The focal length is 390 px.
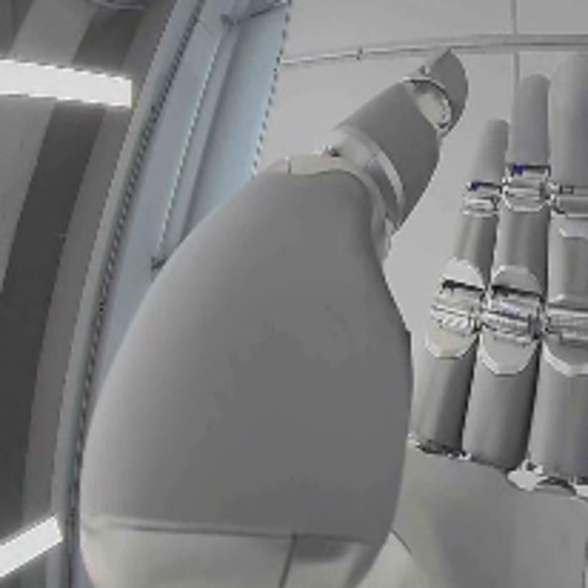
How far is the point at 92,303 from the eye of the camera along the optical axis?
1.755 m

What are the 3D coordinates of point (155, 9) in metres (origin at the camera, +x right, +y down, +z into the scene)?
(-0.889, -1.297, 2.026)

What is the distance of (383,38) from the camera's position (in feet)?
3.870

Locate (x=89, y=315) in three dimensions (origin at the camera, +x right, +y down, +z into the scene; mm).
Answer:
(-960, 99, 1743)

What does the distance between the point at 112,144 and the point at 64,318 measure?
708 mm

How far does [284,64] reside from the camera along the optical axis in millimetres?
1401

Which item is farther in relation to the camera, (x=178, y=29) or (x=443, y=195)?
(x=178, y=29)

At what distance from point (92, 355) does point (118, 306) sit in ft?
0.744

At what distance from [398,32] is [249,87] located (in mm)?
1070

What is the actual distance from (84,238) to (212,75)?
1080 mm

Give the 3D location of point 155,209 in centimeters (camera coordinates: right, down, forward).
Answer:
(-75.1, -34.1, 203.3)

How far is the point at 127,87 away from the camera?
1.469 m

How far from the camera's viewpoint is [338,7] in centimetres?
132.2

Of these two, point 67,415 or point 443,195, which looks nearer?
point 443,195

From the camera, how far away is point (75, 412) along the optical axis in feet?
5.589

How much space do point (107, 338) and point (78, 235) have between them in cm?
41.4

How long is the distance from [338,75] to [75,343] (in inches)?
57.15

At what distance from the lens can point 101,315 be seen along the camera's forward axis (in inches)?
71.51

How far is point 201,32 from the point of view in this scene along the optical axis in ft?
7.049

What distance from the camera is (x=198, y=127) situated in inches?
85.95
